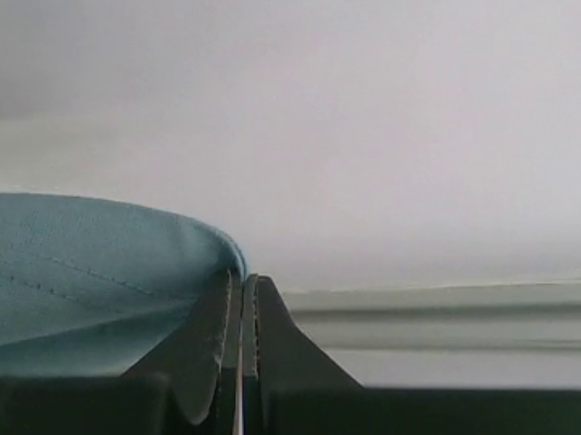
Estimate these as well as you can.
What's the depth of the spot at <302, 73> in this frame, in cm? Looks like 16.9cm.
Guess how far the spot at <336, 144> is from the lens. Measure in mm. Around 205mm.
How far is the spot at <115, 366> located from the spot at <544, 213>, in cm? They're about 16.4cm apart.
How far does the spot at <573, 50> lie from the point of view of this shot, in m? 0.149m or so.
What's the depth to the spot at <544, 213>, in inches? Roughly 9.4in.
